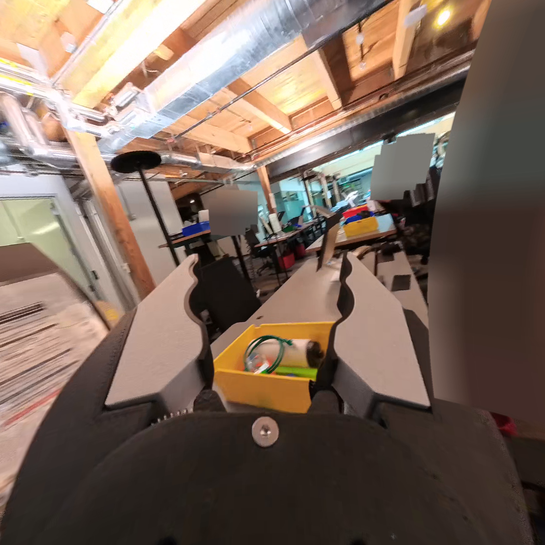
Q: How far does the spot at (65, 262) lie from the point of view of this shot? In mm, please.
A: 3712 mm.
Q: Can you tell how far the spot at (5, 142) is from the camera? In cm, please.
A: Its depth is about 246.7 cm.
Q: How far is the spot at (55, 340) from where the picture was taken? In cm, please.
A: It's about 43.2 cm away.
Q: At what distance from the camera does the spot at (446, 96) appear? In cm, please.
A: It's 486.4 cm away.
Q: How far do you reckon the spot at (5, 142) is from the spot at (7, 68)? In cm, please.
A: About 79.6 cm, straight-line.
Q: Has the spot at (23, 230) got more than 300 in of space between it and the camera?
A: no
